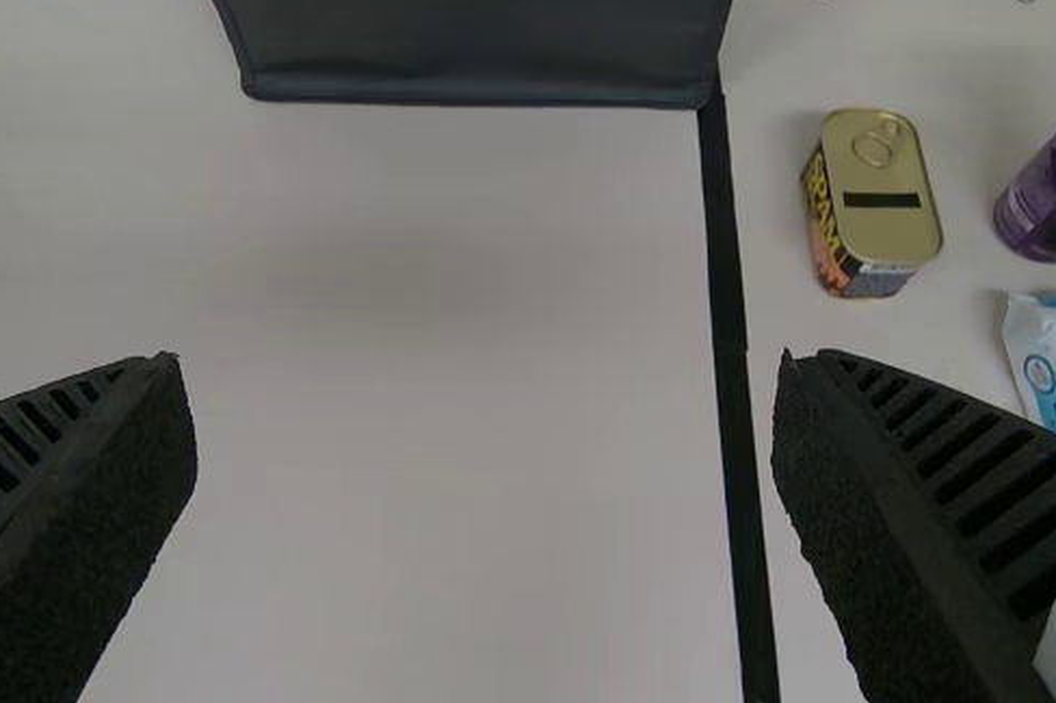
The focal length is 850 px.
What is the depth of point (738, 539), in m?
0.429
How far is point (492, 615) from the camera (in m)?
0.412
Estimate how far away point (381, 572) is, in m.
0.420
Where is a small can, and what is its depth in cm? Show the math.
Position in the image: (873, 213)
Opposite edges: (859, 109), (883, 294)
Size in pixels = sqrt((883 - 859)^2 + (294 - 109)^2) = 187 px
True size ≈ 10.7 cm
Distance from the camera = focal length * true size / size in pixels = 850 * 10.7 / 187 = 48.6 cm
